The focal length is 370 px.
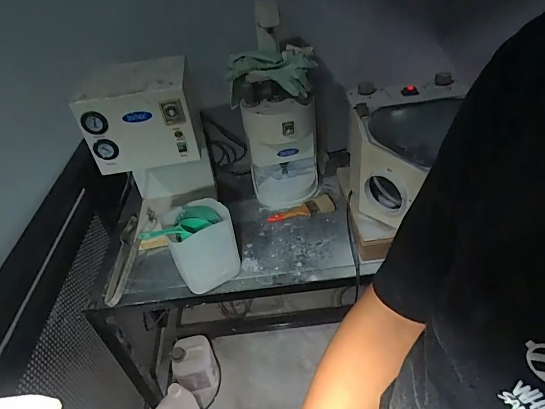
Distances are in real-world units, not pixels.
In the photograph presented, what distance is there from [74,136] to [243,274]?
1.957ft

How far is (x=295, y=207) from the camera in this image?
43.81 inches

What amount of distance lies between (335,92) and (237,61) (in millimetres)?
324

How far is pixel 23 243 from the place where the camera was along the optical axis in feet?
3.91

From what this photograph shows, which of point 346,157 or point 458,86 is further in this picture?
point 346,157

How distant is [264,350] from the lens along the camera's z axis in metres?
1.49

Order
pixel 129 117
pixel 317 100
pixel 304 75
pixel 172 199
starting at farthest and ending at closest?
pixel 172 199
pixel 317 100
pixel 304 75
pixel 129 117

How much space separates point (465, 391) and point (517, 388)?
4.6 cm

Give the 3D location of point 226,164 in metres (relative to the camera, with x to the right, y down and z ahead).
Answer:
(-0.165, -0.142, 1.311)

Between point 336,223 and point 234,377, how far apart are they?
77.5 centimetres

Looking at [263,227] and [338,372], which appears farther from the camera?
[263,227]

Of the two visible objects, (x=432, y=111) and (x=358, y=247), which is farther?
(x=358, y=247)

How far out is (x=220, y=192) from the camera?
127.8 cm

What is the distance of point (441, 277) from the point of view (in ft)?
1.24

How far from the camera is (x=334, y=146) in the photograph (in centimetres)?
132.3

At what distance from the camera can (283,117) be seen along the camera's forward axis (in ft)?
3.11

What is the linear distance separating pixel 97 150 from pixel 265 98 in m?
0.45

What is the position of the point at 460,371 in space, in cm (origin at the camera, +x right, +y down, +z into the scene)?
(14.5, 12.8, 28.5)

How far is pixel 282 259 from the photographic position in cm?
96.3

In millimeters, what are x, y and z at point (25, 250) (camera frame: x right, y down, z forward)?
(-809, 149, 1209)

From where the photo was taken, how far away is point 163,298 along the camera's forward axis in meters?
0.89

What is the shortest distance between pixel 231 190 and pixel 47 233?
0.62 meters

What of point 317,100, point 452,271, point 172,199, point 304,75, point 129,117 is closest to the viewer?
point 452,271
